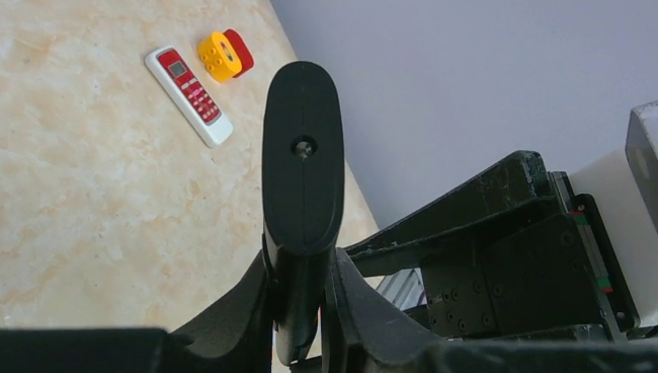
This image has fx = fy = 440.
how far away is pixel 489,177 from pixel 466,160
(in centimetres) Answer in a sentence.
A straight line from pixel 466,160 to pixel 489,177 would be 70.3 centimeters long.
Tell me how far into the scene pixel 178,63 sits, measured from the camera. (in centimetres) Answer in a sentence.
The distance between the lens and pixel 178,63 is 53.6 centimeters.
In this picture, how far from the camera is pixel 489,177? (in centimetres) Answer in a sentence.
Relative to the camera, pixel 489,177 sits at a depth of 17.7 centimeters.
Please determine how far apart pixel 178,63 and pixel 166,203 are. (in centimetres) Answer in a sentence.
From pixel 178,63 to pixel 166,203 it is 18.8 centimeters.
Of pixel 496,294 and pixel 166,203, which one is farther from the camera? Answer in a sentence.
Looking at pixel 166,203 and pixel 496,294, the one further back is pixel 166,203.
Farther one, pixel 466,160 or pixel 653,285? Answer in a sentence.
In this photo, of pixel 466,160 and pixel 653,285, the more distant one is pixel 466,160.
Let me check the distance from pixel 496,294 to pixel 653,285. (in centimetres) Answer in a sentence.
Pixel 496,294 and pixel 653,285 sit about 5.7 centimeters from each other.
